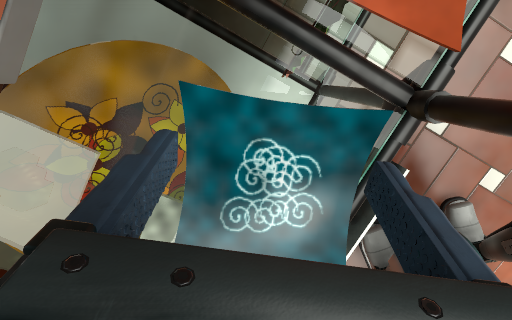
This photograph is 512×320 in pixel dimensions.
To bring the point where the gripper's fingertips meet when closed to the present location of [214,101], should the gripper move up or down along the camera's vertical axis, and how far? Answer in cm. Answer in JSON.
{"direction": "up", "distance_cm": 2.9}

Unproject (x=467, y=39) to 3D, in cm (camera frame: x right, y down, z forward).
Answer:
(14.3, -8.2, 19.8)

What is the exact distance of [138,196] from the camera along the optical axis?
10.0 centimetres

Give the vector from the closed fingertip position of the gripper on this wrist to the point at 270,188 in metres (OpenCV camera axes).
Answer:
(-0.002, 0.014, 0.006)

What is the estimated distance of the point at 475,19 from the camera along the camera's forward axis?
195 mm

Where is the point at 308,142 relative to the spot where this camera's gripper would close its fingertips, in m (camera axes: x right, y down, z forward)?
(0.017, -0.010, -0.002)

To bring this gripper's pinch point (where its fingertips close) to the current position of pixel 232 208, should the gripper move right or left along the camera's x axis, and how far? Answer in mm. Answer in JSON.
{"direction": "left", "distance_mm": 23}

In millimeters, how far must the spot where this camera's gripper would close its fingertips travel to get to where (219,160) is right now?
29

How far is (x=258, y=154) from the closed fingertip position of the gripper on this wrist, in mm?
10

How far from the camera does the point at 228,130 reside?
0.483 ft

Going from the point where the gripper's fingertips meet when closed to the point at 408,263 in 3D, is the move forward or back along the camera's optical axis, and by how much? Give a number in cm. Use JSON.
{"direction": "back", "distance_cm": 4.2}

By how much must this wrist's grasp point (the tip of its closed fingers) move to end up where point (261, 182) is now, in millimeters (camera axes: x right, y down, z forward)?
(-7, 11, 5)

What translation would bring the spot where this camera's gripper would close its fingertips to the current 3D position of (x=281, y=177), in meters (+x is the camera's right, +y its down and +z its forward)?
(0.004, 0.008, 0.004)

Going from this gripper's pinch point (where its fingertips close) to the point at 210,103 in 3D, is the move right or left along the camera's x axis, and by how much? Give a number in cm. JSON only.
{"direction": "left", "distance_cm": 3.2}

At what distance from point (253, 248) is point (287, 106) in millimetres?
81

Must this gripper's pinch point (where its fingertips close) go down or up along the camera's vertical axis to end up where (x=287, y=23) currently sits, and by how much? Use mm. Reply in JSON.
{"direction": "up", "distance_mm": 90}

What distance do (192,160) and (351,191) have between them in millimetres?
85

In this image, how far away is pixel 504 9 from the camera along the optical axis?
29.87 inches

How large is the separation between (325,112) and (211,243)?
93mm

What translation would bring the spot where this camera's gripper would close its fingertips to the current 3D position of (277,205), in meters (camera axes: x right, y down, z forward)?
(0.002, 0.024, 0.008)
